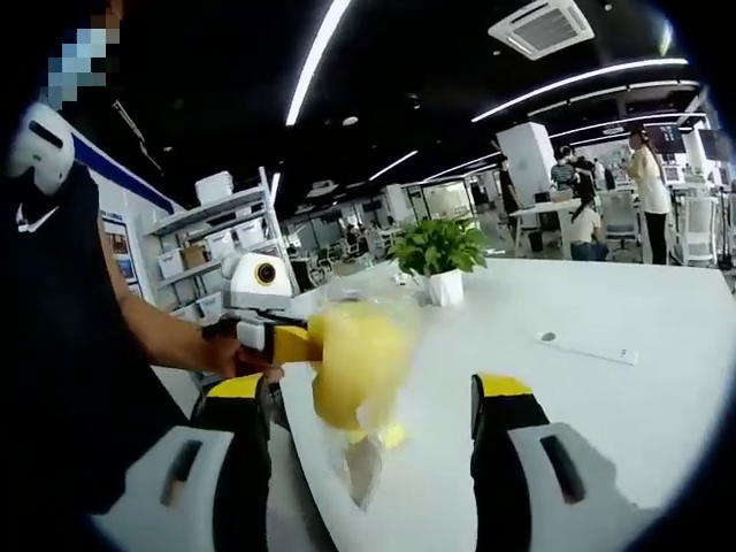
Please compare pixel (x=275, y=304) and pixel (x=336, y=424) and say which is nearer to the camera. Pixel (x=336, y=424).
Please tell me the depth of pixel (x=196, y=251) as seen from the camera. 193.0 cm.
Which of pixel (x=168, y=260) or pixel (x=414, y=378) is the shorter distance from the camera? Pixel (x=414, y=378).
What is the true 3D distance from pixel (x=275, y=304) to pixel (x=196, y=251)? 232.4 cm.
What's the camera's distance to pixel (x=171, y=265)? 179.6 cm.
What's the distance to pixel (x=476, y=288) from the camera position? 92.4 cm.
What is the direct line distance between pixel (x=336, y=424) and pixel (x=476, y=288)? 92.4 cm.
